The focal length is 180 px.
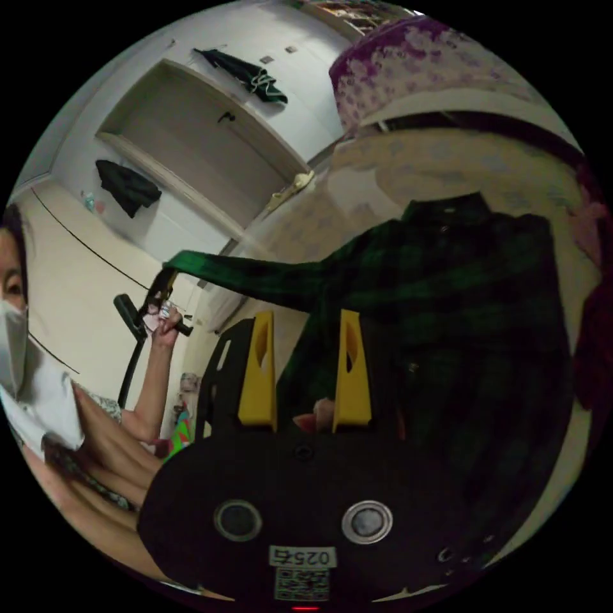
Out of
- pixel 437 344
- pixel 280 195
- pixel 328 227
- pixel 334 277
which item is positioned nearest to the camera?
pixel 437 344

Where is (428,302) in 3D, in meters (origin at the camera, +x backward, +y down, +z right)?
(-0.278, -0.020, 0.211)

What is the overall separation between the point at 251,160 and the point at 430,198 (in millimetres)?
2009

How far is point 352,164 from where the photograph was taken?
2.481ft

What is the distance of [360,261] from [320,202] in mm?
615

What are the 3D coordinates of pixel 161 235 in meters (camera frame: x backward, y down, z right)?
(-1.410, -0.818, -1.539)

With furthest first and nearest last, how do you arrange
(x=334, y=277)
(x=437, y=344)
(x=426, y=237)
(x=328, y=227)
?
(x=328, y=227) > (x=334, y=277) > (x=426, y=237) > (x=437, y=344)

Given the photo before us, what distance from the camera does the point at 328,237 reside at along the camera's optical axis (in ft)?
2.06

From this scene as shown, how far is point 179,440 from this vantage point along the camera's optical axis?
0.58 meters

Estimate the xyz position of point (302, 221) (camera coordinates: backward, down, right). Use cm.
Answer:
(-85.8, -47.5, -3.2)

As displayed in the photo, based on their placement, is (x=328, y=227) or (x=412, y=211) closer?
(x=412, y=211)

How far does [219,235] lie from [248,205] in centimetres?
52.6

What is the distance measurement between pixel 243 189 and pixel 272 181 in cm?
34.9

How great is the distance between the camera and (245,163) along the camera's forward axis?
149.9cm

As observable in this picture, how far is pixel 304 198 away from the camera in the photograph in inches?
41.55

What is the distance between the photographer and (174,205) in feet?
4.25

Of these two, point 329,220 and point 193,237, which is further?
point 193,237

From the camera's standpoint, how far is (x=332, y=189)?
82.1cm

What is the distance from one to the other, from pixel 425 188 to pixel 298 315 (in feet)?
1.87

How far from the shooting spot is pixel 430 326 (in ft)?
0.85

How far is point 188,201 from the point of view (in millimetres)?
1333

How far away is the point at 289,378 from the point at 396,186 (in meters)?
0.69

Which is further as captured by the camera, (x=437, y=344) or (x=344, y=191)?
(x=344, y=191)
